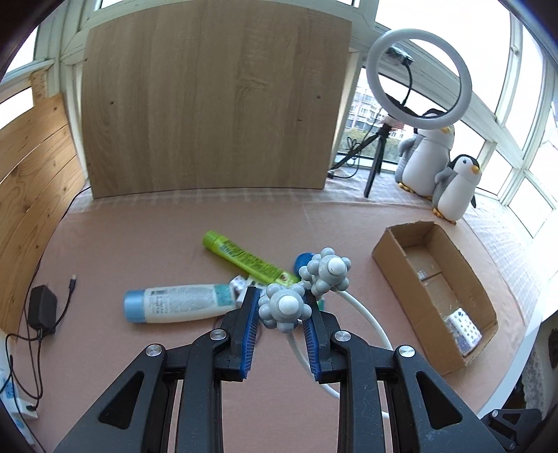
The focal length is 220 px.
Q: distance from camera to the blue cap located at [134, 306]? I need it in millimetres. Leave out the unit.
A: 202
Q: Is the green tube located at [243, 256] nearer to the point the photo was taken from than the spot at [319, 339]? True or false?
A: false
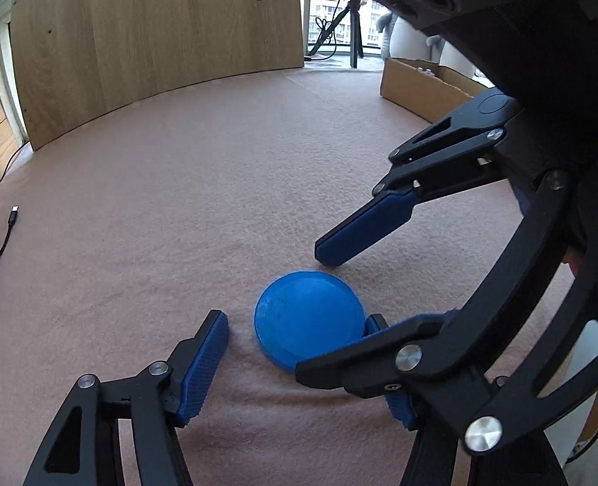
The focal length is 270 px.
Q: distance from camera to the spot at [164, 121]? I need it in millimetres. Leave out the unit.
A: 255
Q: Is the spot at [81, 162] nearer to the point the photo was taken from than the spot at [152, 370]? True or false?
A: false
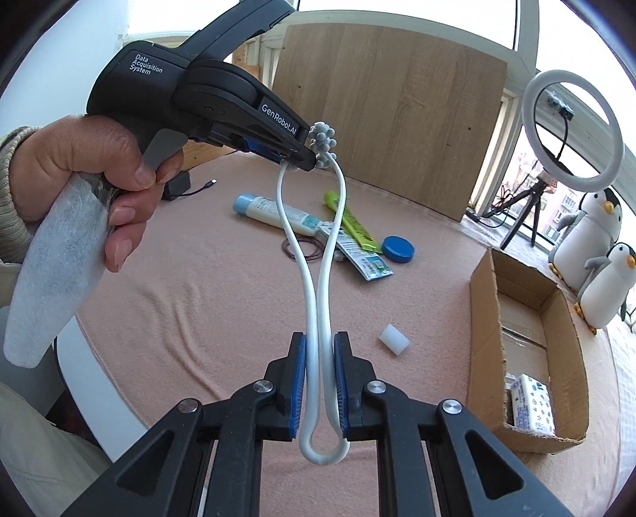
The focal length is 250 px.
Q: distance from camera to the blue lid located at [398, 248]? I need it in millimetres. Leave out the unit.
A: 340
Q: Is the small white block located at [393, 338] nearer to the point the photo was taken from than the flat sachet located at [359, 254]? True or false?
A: true
